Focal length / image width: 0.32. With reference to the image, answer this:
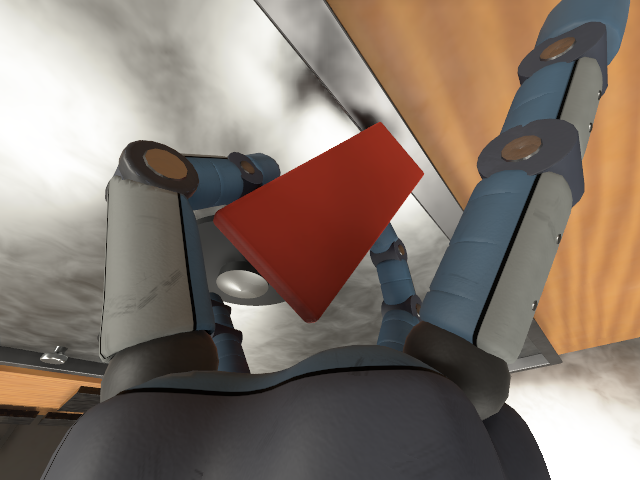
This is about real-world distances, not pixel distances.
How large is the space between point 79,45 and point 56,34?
0.50 inches

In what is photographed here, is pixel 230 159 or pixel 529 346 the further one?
pixel 529 346

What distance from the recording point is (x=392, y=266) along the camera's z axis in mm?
126

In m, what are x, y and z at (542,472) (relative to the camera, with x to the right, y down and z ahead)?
(0.042, 0.044, 0.043)

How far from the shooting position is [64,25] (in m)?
0.153

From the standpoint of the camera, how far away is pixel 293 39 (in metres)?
0.139

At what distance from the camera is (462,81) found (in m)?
0.226

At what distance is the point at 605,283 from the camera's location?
0.507 m

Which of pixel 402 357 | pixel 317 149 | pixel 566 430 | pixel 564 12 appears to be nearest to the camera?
pixel 402 357

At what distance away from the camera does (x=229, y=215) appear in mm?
74

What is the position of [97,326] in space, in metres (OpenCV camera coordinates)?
(-0.457, 0.178, 0.465)

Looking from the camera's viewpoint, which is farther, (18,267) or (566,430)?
(566,430)

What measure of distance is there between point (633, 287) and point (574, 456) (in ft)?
2.874

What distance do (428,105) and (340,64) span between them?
5.48 inches

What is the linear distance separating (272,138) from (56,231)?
303 mm

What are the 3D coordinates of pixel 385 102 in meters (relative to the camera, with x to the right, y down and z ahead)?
(0.048, -0.100, 0.165)

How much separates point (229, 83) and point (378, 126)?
123mm

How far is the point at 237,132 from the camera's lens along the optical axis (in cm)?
20.5

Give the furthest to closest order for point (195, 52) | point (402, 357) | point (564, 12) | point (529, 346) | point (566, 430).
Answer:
point (566, 430) → point (529, 346) → point (195, 52) → point (564, 12) → point (402, 357)

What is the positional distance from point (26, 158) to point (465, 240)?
1.185 feet

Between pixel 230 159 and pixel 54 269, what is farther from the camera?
pixel 54 269

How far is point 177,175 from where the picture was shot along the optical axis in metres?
0.062

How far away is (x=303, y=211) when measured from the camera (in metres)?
0.091
